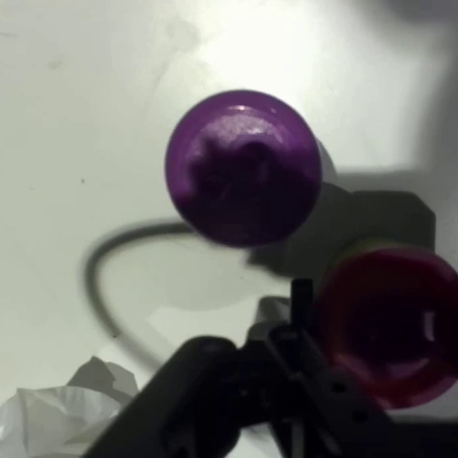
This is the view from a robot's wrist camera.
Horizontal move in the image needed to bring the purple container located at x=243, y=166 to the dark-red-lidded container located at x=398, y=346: right.
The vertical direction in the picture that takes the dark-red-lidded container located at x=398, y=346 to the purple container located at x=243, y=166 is up.
